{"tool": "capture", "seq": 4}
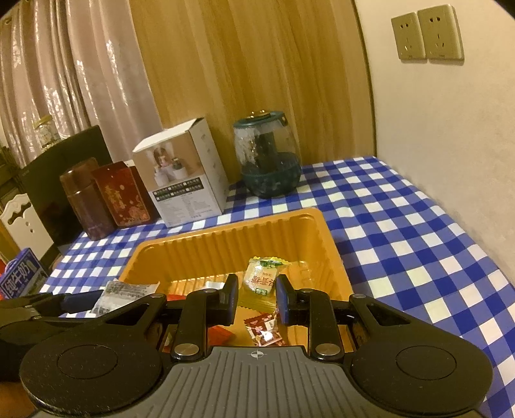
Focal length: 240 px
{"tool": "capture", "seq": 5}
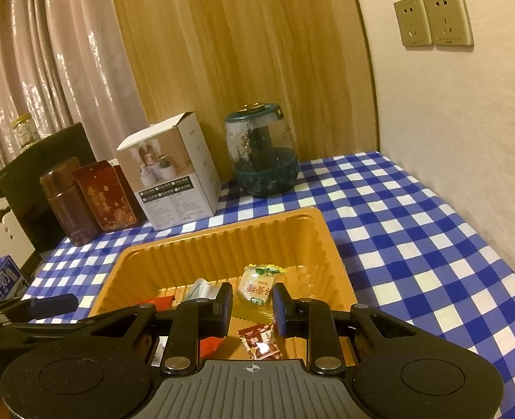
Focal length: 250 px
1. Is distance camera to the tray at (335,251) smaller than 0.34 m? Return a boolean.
True
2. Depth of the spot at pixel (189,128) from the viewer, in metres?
About 0.442 m.
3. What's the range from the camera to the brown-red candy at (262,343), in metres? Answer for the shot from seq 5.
About 0.213 m.
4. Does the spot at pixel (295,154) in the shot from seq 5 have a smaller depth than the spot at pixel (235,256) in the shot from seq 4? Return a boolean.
False
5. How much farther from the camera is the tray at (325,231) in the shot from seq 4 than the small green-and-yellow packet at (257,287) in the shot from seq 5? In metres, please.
0.120 m.
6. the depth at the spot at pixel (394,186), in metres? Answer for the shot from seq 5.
About 0.416 m.
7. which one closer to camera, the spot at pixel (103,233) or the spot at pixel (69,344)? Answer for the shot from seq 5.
The spot at pixel (69,344).
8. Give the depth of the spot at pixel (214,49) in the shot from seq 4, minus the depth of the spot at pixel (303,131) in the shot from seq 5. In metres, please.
-0.126 m.
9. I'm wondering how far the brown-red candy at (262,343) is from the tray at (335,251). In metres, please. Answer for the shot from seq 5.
About 0.110 m.
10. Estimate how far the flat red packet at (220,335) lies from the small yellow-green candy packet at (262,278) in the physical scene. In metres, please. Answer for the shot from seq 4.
About 0.127 m.
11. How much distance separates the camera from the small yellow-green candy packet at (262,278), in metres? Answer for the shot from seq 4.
About 0.145 m.
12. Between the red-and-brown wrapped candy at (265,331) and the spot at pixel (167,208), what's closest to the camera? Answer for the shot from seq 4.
The red-and-brown wrapped candy at (265,331).
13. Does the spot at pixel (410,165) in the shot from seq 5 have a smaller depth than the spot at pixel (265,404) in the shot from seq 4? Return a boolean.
False
